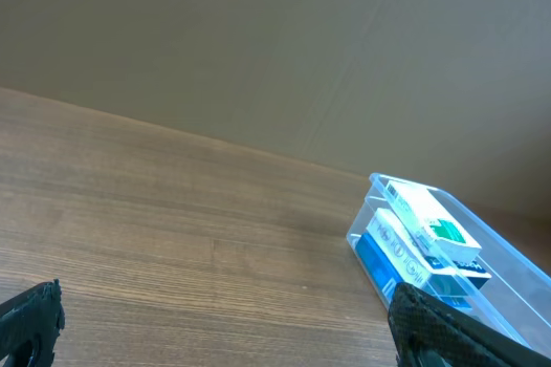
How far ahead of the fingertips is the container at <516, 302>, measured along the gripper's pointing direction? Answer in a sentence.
Projected onto the approach axis, the distance from the fingertips to the container at <516, 302> comes to 0.189 meters.
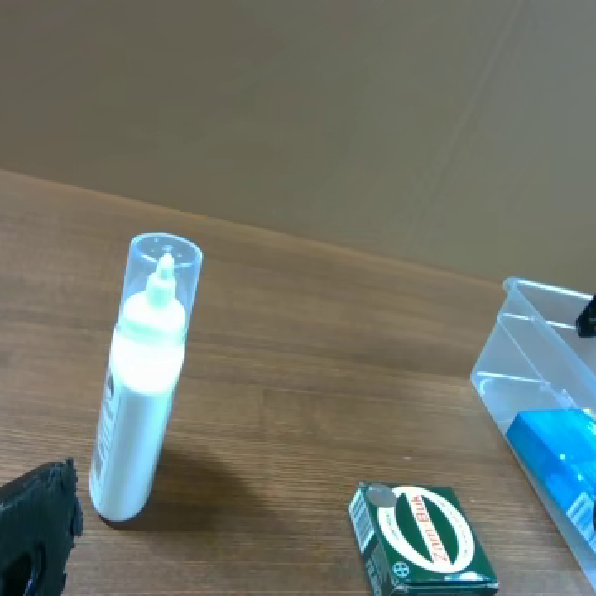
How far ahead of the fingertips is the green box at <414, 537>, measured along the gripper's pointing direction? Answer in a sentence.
Projected onto the approach axis, the distance from the fingertips to the green box at <414, 537> comes to 0.127 meters.
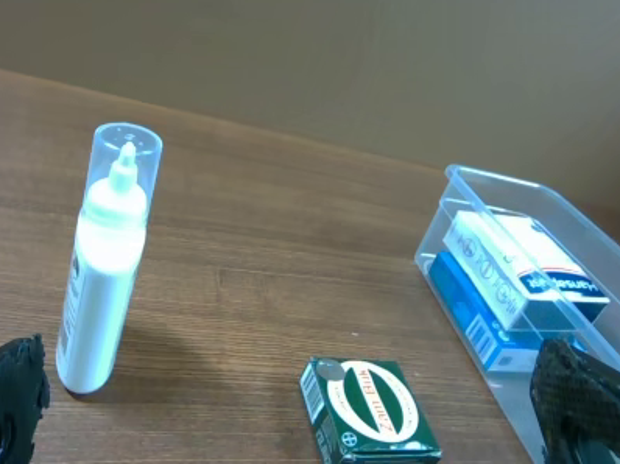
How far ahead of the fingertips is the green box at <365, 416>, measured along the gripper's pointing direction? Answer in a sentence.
Projected onto the approach axis, the distance from the fingertips to the green box at <365, 416> comes to 0.122 meters.
